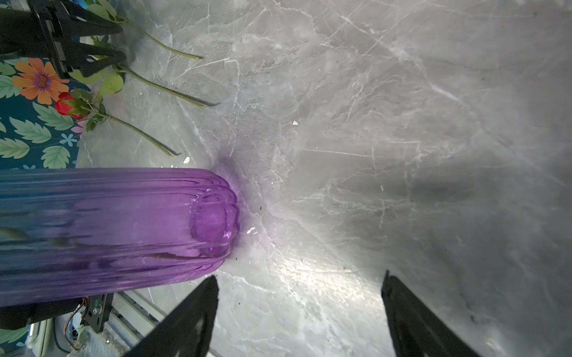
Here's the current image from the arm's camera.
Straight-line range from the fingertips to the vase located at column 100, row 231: 6 in.
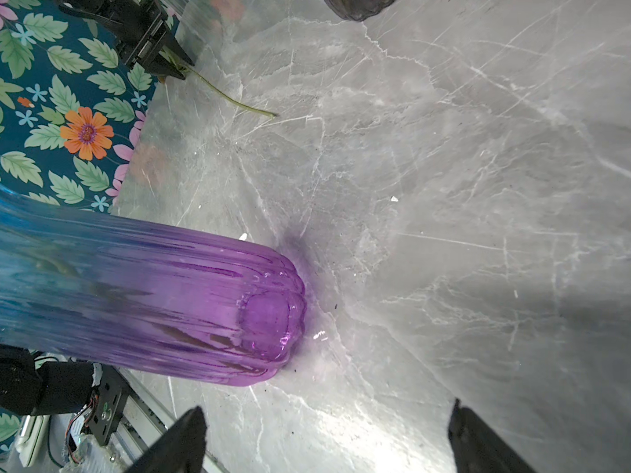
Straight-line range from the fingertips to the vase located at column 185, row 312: 5 in.
